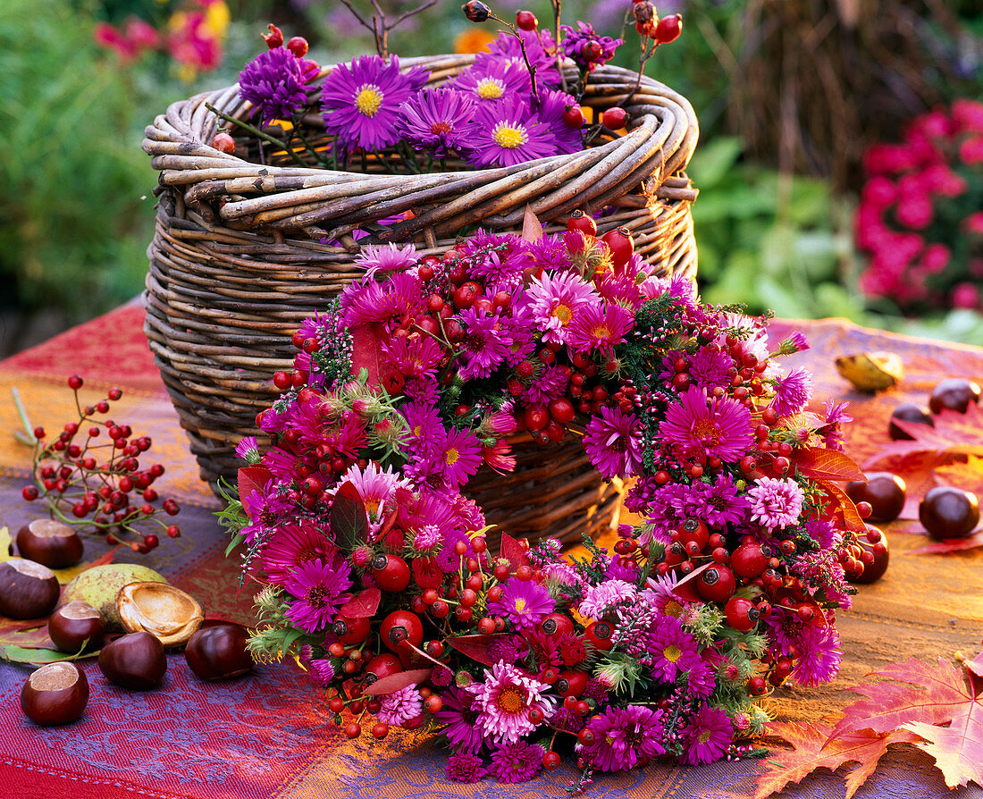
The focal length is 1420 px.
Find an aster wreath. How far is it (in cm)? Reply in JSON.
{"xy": [530, 602], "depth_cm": 60.0}
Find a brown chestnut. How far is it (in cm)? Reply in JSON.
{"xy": [55, 693], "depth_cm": 63.6}
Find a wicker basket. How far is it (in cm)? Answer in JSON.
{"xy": [289, 264], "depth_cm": 69.3}
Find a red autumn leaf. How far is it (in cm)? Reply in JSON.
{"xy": [823, 756], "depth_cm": 61.6}
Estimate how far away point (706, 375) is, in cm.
63.5
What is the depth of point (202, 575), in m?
0.769
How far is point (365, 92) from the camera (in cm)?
78.7
